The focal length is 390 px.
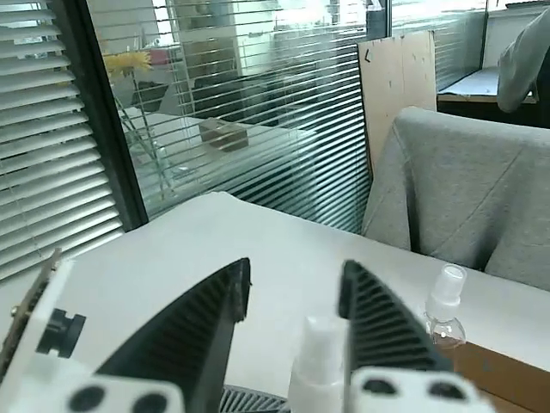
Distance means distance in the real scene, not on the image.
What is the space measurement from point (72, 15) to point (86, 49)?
4.8cm

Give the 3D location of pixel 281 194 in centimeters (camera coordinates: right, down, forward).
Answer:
(-0.1, -3.2, 102.1)

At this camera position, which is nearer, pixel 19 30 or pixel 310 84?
pixel 19 30

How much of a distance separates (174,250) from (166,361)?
561mm

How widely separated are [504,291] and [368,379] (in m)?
0.483

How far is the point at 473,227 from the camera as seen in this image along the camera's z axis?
0.505 m

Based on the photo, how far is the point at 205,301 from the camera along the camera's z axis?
10.5 cm

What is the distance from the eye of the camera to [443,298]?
316 millimetres

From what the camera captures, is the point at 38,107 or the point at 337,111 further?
the point at 337,111

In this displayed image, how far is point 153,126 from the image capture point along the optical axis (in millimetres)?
724

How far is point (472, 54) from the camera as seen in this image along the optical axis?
1.741m

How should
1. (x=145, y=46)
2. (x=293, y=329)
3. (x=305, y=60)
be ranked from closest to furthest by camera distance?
(x=293, y=329) → (x=145, y=46) → (x=305, y=60)

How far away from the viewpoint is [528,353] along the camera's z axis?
1.294 feet

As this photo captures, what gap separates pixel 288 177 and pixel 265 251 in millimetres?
453

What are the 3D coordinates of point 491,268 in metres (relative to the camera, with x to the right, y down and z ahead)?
(0.276, 0.082, 0.513)

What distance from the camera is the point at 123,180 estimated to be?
683 millimetres

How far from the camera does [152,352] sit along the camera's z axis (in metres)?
0.086

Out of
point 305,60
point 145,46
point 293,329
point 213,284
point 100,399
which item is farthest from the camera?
point 305,60

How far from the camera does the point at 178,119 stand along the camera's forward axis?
0.760m

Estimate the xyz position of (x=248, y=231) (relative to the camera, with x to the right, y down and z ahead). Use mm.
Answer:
(-56, 41, 660)

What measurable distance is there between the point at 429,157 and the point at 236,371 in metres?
0.341

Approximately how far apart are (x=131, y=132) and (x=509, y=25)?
1.871 metres

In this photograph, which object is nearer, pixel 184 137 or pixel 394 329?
pixel 394 329
